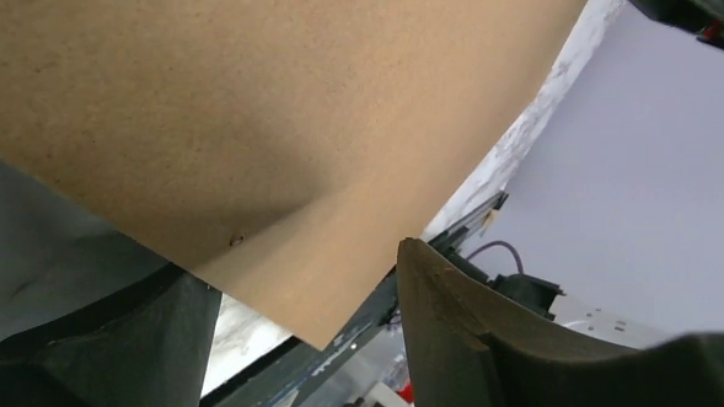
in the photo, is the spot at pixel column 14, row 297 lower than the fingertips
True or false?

True

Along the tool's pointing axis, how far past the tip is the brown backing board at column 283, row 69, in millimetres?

12

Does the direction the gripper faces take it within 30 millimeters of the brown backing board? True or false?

False

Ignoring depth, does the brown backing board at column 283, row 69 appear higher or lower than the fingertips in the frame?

Higher

